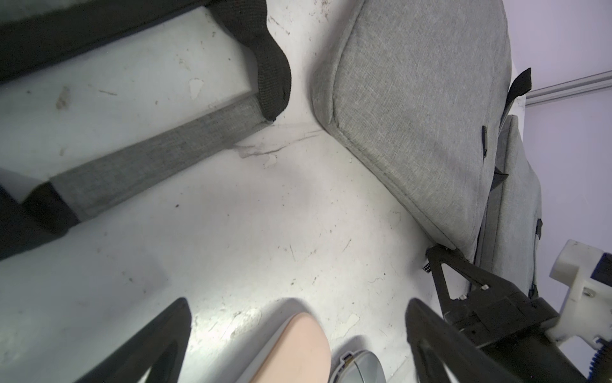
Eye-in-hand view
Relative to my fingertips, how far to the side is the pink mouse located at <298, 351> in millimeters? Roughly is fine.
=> Left: 3 mm
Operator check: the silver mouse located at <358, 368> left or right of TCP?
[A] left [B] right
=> [B]
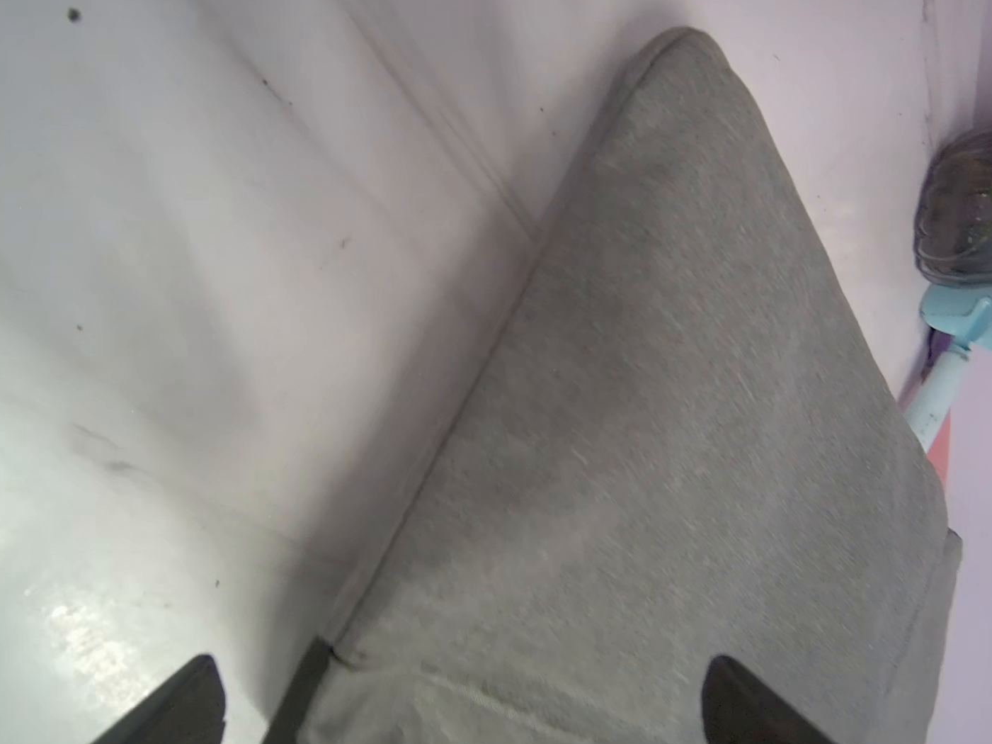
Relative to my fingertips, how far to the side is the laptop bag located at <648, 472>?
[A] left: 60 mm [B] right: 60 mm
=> [B]
